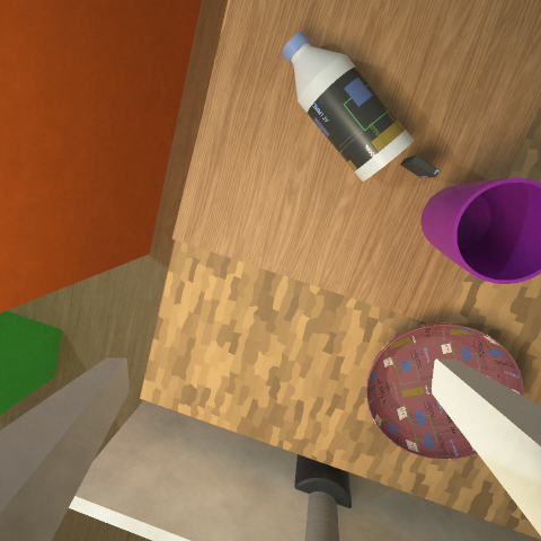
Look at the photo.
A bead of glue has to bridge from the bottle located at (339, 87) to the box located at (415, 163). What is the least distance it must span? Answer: 0.5 inches
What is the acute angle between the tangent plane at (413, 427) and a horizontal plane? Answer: 43°
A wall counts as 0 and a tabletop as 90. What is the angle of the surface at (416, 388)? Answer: 90°
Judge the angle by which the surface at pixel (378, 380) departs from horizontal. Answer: 43°
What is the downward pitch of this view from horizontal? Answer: 76°
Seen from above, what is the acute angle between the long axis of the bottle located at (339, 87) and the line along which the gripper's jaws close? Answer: 49°
